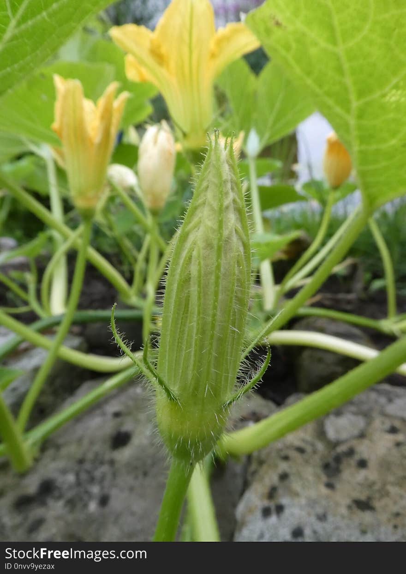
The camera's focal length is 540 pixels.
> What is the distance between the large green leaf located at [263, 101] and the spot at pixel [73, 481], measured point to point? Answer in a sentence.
The spot at pixel [73, 481] lies at a distance from the large green leaf located at [263, 101] of about 37.3 cm.
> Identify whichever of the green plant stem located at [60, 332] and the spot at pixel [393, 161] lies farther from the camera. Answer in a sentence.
Of the green plant stem located at [60, 332] and the spot at pixel [393, 161], the one with the larger depth is the green plant stem located at [60, 332].
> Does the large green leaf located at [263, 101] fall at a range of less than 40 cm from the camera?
Nope.
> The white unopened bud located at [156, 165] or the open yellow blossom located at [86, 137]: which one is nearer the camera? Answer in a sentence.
Of the white unopened bud located at [156, 165] and the open yellow blossom located at [86, 137], the lower depth value goes to the open yellow blossom.
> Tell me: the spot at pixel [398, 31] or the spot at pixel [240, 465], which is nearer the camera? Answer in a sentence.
Of the spot at pixel [240, 465] and the spot at pixel [398, 31], the one nearer the lens is the spot at pixel [398, 31].
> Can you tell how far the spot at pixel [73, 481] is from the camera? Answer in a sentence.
The camera depth at the spot at pixel [73, 481] is 37.8 cm.
